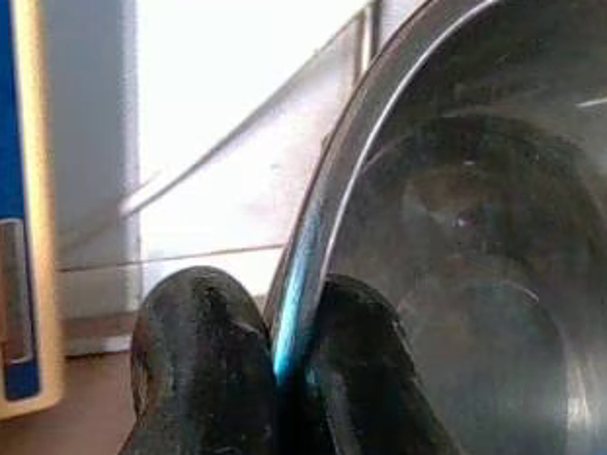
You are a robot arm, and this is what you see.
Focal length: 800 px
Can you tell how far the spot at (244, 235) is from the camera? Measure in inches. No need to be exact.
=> 23 in
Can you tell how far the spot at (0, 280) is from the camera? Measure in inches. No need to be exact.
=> 13 in
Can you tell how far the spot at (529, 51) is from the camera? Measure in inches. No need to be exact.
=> 6 in
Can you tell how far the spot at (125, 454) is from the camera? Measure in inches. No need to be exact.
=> 3 in
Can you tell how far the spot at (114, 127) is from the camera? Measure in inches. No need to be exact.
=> 20 in
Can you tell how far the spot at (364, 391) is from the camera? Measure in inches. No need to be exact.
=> 3 in
